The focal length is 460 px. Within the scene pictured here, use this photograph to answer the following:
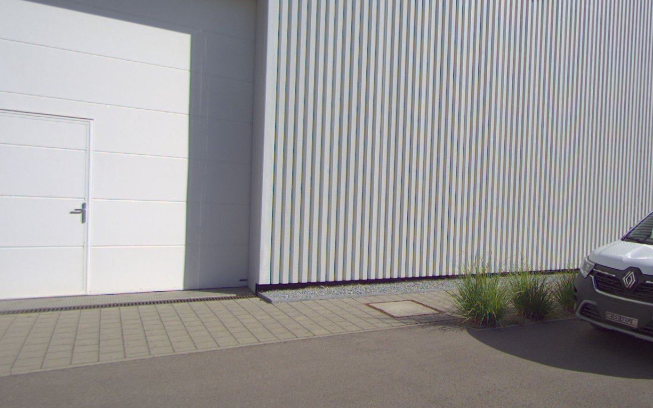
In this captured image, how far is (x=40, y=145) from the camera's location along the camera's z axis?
6.33m

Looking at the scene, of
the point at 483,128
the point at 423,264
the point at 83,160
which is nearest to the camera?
the point at 83,160

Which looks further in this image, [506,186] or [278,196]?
[506,186]

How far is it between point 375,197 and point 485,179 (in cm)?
247

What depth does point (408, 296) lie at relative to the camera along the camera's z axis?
22.7 feet

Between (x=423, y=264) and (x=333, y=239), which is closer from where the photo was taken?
(x=333, y=239)

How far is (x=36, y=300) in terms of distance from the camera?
250 inches

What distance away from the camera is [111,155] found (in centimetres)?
666

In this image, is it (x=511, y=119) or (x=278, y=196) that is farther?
(x=511, y=119)

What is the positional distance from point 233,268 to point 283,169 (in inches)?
67.3

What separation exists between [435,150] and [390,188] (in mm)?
1136

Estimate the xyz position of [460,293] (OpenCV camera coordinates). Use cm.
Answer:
(167, 108, 563)

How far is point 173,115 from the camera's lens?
6.97 meters

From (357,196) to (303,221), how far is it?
99 cm

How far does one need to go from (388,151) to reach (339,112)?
3.45 feet

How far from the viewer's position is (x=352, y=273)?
746cm

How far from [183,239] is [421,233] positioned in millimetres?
3873

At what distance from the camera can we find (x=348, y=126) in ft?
24.2

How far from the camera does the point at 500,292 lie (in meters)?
5.53

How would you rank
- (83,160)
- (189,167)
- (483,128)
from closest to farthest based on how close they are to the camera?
(83,160), (189,167), (483,128)

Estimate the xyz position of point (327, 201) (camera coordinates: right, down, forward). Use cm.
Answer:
(3, -4, 730)

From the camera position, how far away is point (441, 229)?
8218 millimetres

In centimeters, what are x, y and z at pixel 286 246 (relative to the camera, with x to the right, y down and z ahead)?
(-58, 62, 703)
